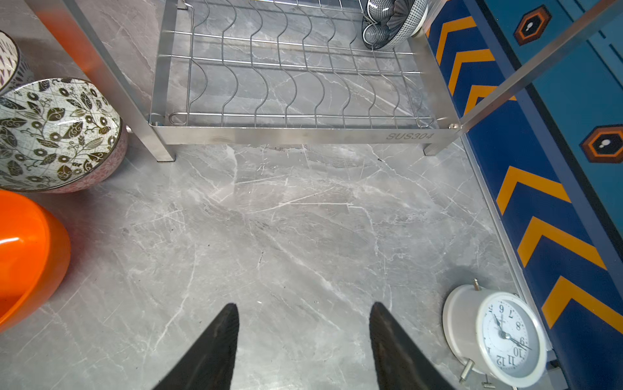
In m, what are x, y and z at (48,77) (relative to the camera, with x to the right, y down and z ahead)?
(-0.330, -0.135, 0.281)

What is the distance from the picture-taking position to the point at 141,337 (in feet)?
0.689

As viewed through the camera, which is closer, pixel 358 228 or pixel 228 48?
pixel 358 228

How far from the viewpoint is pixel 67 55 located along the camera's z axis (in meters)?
0.297

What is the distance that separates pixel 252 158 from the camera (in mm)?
294

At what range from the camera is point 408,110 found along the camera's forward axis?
374 millimetres

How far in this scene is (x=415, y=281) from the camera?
0.907 feet

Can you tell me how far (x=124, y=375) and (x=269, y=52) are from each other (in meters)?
0.419

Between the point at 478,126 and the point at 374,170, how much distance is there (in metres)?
0.270

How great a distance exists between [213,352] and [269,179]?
8.91 inches

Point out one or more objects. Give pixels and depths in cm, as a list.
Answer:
- dark petal-shaped bowl (390, 20): 37.0 cm
- white alarm clock (498, 334): 23.1 cm

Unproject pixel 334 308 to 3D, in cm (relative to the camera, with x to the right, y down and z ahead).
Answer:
(3.4, 12.5, 24.9)

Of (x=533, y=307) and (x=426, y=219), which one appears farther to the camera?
(x=533, y=307)

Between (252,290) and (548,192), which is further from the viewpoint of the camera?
(548,192)

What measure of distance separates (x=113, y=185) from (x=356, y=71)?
385 mm

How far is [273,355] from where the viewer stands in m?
0.224

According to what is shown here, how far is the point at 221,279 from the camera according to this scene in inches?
9.40

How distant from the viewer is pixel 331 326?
0.243 meters
